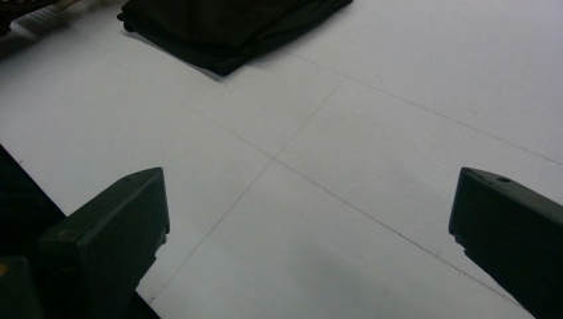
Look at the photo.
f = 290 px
(1) Can the camera see the cloth right now? (yes/no)
Solution: Yes
(2) How far apart are the surface at (438,53) and the surface at (310,267) in real space, point to point?
Solution: 19.7 cm
